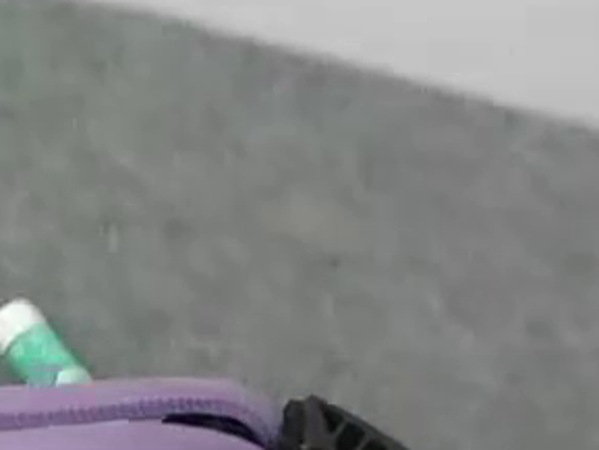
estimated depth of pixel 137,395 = 12 centimetres.
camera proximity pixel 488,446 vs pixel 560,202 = Pixel 488,446.
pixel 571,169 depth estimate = 57 centimetres.
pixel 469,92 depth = 59 centimetres.
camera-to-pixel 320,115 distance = 51 centimetres.
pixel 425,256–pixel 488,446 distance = 11 centimetres.
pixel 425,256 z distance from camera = 47 centimetres.
